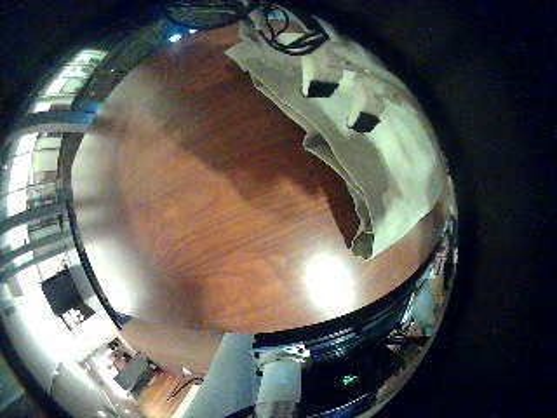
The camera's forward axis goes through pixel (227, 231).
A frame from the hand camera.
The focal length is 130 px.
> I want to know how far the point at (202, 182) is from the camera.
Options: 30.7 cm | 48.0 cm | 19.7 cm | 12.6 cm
12.6 cm
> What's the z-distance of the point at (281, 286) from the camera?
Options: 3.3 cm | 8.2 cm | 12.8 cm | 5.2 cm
12.8 cm
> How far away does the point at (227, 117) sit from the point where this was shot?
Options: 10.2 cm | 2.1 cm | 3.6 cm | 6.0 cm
10.2 cm
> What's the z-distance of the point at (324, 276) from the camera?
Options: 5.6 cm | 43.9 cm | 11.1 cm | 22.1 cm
11.1 cm
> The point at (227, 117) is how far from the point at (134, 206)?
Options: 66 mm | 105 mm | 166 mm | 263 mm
166 mm
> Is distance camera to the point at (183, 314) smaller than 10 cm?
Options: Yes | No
No
